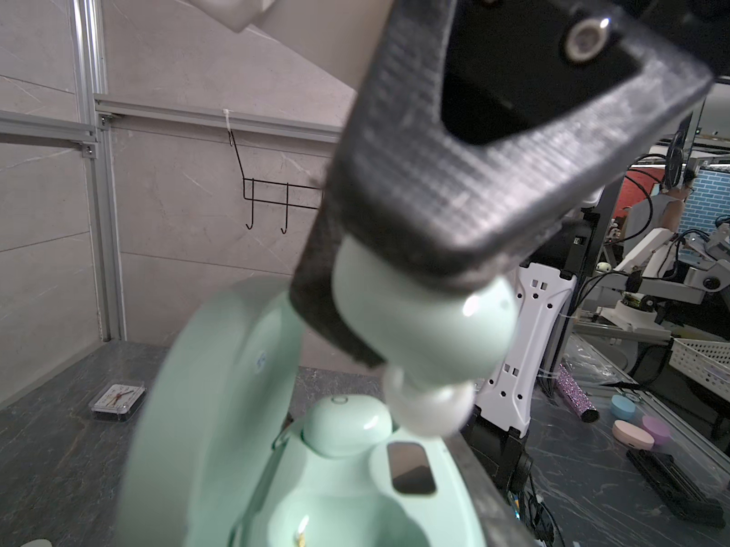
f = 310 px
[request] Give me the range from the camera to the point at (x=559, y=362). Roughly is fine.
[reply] 72 cm
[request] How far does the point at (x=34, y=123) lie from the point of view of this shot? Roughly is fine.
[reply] 49 cm
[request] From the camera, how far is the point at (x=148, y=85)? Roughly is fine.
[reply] 59 cm
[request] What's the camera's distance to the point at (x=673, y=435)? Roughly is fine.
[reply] 65 cm
